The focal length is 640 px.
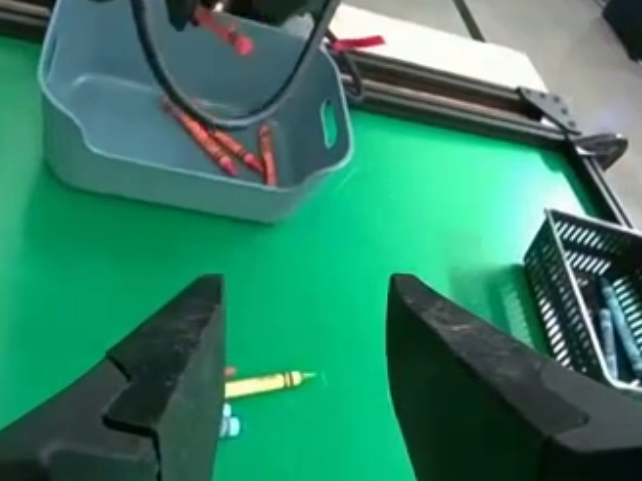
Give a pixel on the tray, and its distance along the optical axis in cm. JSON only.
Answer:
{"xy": [106, 130], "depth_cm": 44.9}

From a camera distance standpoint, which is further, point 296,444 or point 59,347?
point 296,444

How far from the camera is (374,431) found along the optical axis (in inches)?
15.54

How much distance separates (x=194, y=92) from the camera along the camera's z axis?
506mm

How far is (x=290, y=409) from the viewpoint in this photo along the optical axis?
379 millimetres

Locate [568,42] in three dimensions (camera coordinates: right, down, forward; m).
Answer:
(1.205, -0.977, 3.194)

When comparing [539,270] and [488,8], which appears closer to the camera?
[539,270]

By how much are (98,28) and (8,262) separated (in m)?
0.191

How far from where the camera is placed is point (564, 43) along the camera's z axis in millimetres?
3153

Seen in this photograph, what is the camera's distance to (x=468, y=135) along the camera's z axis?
64.3 centimetres

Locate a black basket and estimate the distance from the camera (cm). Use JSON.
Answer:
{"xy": [615, 325], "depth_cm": 53.4}

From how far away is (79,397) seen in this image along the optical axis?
2.53 inches

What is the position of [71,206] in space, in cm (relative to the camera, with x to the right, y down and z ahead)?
(-16.1, -2.2, 39.8)

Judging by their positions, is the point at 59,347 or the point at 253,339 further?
the point at 253,339

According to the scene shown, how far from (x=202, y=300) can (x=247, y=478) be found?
0.278 meters

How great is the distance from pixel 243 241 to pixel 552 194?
0.345 meters

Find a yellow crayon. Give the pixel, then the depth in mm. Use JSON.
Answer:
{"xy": [267, 382], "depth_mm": 377}

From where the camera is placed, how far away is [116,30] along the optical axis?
0.452 m

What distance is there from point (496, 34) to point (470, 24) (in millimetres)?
204

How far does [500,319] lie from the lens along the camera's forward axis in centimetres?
49.9
